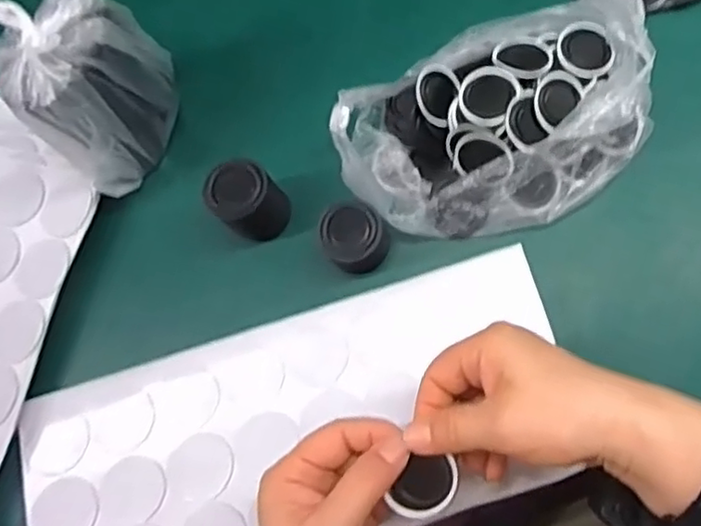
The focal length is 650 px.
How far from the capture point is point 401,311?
419 millimetres

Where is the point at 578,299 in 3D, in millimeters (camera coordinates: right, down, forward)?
(146, 23, 399)

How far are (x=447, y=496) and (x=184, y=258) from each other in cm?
22.8

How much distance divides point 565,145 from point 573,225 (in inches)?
2.32

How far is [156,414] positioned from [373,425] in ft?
0.51

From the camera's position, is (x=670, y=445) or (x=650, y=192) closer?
(x=670, y=445)

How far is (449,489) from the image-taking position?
0.33 metres

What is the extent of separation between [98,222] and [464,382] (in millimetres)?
270

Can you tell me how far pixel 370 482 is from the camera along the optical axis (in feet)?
1.07

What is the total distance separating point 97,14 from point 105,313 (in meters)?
0.18

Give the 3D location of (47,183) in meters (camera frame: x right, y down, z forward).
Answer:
(-0.202, -0.058, 0.490)

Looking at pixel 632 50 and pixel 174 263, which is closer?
pixel 632 50

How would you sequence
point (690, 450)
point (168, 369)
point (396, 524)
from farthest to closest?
point (168, 369) > point (396, 524) > point (690, 450)

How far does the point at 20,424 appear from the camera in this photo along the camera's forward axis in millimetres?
447

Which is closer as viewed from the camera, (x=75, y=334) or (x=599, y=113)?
(x=599, y=113)

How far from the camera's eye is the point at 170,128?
484 mm

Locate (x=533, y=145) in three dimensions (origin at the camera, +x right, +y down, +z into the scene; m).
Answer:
(0.115, -0.073, 0.387)

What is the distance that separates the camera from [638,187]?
0.40 metres

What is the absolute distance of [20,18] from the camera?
1.242 ft

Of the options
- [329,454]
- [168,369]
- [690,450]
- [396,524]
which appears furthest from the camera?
[168,369]

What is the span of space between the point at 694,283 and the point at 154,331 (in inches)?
13.61

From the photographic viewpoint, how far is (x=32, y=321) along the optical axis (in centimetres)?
45.8

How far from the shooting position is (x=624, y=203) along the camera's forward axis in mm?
402
